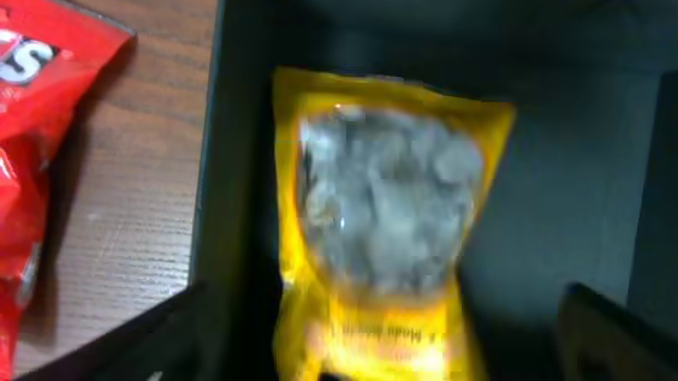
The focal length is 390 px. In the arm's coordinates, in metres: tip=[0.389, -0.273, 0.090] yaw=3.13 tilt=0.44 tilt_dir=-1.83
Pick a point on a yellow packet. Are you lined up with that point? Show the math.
Yellow packet: at (385, 213)
Where the gripper would land: (368, 247)
Error right in the image ≈ 0.006 m
Error up in the image ≈ 0.013 m
Image right, in the arm's axes = (cos(yaw), sin(yaw)) = (cos(3.13), sin(3.13)) = (-1.000, 0.012)
Image up, in the arm's axes = (-sin(yaw), cos(yaw)) = (-0.012, -1.000)
Move = error right × image right + error up × image up = 0.006 × (-1.000, 0.012) + 0.013 × (-0.012, -1.000) = (-0.006, -0.013) m
New position = tip + move = (0.389, -0.273) + (-0.006, -0.013) = (0.383, -0.286) m
Distance to move = √((-0.006)² + (-0.013)²) = 0.014 m
Lined up (within 0.02 m)? 0.014 < 0.02, so yes
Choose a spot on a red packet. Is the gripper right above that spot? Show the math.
Red packet: at (35, 129)
Where the gripper would land: (368, 247)
Error right in the image ≈ -0.134 m
Error up in the image ≈ 0.044 m
Image right, in the arm's axes = (cos(yaw), sin(yaw)) = (cos(3.13), sin(3.13)) = (-1.000, 0.012)
Image up, in the arm's axes = (-sin(yaw), cos(yaw)) = (-0.012, -1.000)
Move = error right × image right + error up × image up = -0.134 × (-1.000, 0.012) + 0.044 × (-0.012, -1.000) = (0.133, -0.046) m
New position = tip + move = (0.389, -0.273) + (0.133, -0.046) = (0.522, -0.319) m
Distance to move = √(0.133² + (-0.046)²) = 0.141 m
Lined up (within 0.02 m)? 0.141 ≥ 0.02, so no
